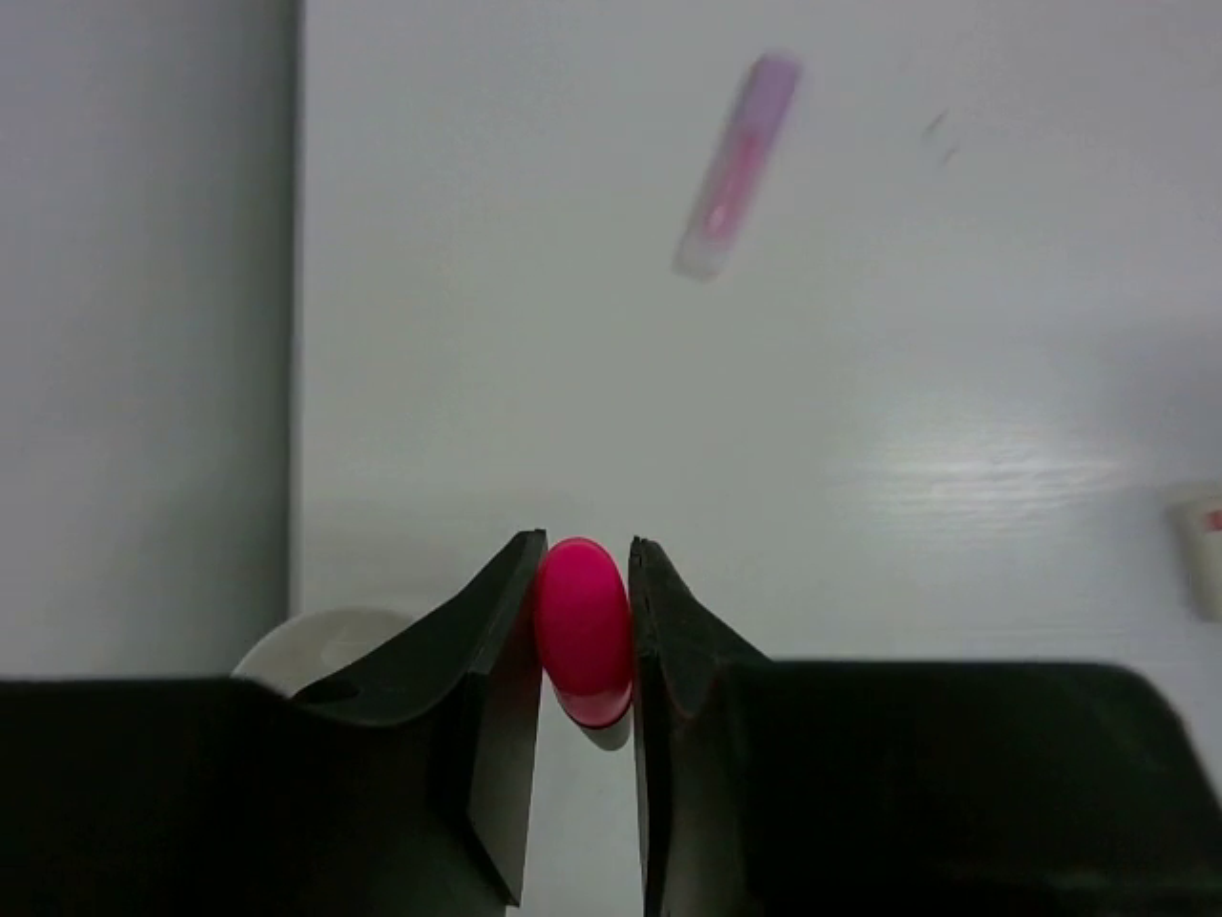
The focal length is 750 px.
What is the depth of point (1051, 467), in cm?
35.5
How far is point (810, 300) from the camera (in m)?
0.38
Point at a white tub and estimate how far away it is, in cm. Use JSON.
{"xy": [329, 640], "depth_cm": 33.6}
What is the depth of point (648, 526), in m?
0.39
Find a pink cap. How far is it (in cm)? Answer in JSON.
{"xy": [583, 627], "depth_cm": 10.9}
